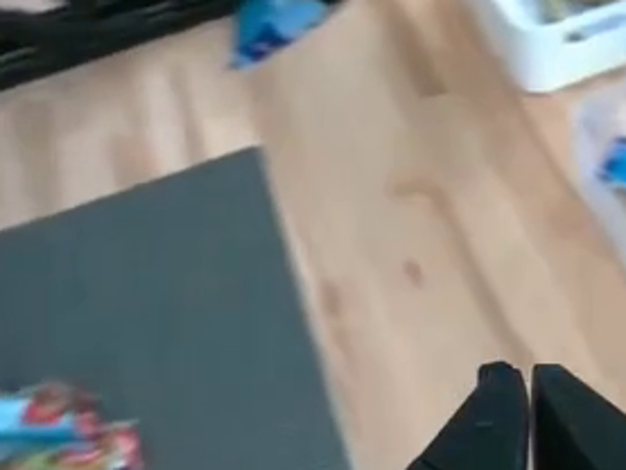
Find the distance between pixel (161, 321) and the camera. (Unit: cm) Answer: 59.9
Give the depth of pixel (532, 355) relative to the camera. (Unit: cm) Answer: 50.0
Looking at this photo, what's the depth of pixel (611, 30), in cm? Answer: 59.0
Depth-wise, which is further back, pixel (152, 154) or pixel (550, 285)? Answer: pixel (152, 154)
Depth estimate for pixel (163, 48), please. (Unit: cm) Answer: 78.7
